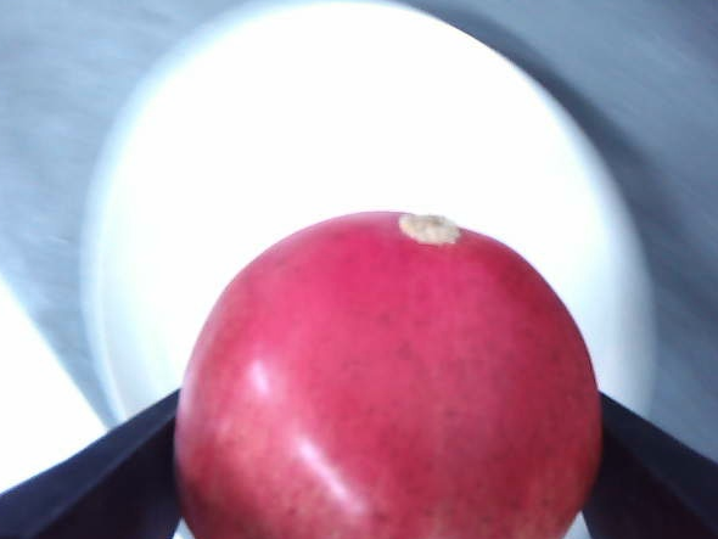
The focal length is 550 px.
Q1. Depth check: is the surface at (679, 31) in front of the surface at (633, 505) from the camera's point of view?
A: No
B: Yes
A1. A

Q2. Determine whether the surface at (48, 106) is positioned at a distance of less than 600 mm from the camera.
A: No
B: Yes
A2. B

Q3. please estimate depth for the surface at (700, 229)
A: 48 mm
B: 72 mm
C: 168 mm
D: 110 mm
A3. C

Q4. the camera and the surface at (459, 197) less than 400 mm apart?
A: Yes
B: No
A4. A

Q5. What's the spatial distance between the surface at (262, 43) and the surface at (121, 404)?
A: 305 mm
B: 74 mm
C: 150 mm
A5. C

